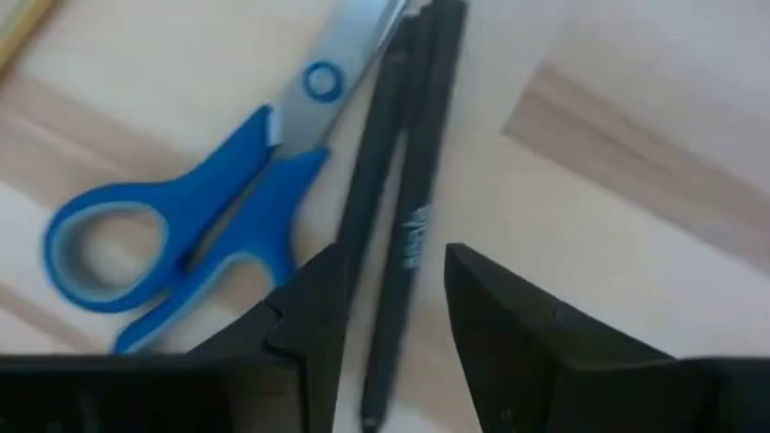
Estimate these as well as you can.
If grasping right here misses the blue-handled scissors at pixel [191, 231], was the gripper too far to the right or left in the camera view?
right
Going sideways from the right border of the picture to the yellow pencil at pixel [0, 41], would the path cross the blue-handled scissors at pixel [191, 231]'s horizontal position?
yes
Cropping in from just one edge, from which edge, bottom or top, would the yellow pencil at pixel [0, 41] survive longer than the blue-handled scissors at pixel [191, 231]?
bottom
